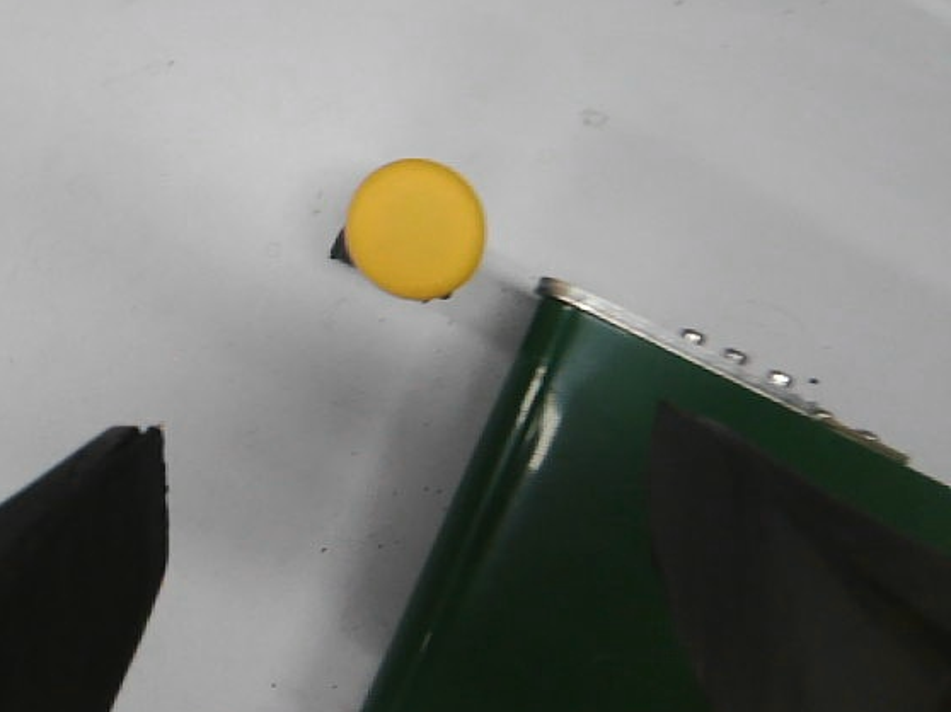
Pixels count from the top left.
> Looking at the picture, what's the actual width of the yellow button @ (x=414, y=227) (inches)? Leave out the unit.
1.5
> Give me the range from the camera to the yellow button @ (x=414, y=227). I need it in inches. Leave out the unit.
8.8
